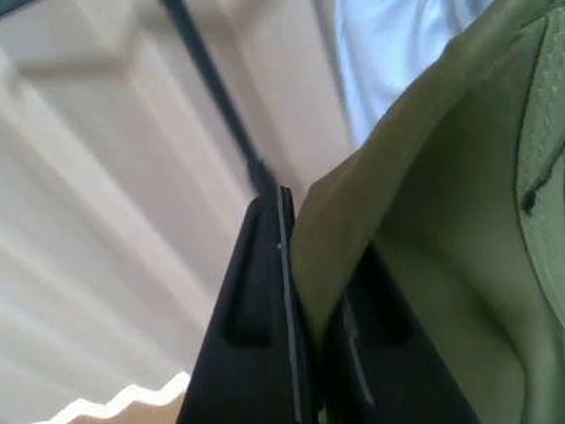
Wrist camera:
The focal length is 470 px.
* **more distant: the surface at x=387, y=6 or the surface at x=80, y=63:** the surface at x=80, y=63
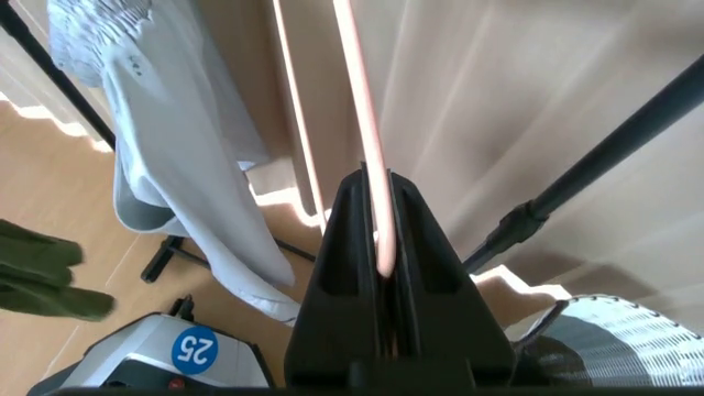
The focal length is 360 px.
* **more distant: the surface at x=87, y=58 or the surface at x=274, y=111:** the surface at x=274, y=111
